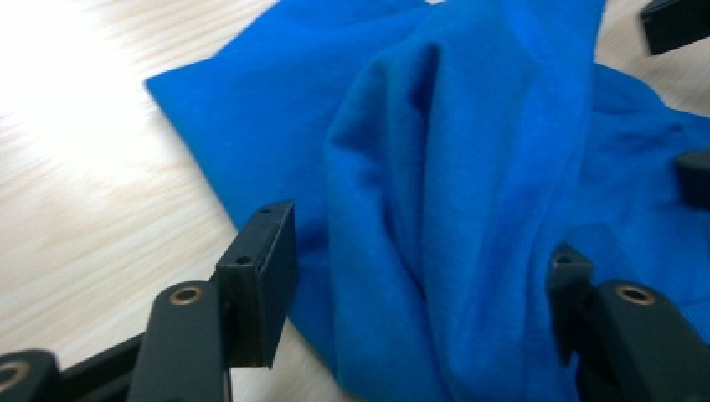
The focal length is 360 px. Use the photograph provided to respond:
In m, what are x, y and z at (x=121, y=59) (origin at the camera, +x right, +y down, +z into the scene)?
(-0.109, -0.066, 0.168)

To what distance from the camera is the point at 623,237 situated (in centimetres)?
10.5

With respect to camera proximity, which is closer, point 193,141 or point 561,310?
point 561,310

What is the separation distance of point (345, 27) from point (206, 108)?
8.1 centimetres

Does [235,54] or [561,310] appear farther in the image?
[235,54]

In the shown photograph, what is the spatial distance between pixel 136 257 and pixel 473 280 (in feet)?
0.342

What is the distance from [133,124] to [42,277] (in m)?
0.065

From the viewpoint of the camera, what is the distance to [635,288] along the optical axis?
0.066 m

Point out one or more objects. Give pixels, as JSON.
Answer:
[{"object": "cloth", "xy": [468, 168]}]

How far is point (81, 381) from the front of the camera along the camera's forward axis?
6.1 centimetres

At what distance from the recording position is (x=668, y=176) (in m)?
0.133

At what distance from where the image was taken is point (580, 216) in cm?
11.0

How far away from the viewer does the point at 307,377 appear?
0.299ft

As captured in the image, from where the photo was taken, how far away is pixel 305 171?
128 millimetres

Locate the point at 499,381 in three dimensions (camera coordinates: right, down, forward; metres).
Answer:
(0.027, 0.033, 0.067)

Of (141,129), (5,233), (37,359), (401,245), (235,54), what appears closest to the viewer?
(37,359)

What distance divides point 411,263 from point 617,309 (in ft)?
0.133

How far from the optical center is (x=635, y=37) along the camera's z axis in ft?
0.626
